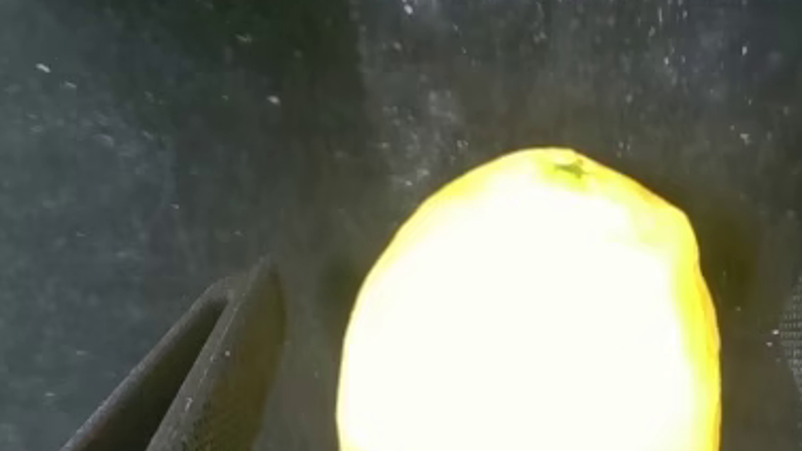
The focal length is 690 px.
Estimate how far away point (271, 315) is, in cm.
12.0
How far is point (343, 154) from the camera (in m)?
0.121
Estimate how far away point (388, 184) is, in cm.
12.3
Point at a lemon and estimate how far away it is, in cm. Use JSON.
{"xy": [530, 379], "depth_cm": 8.4}
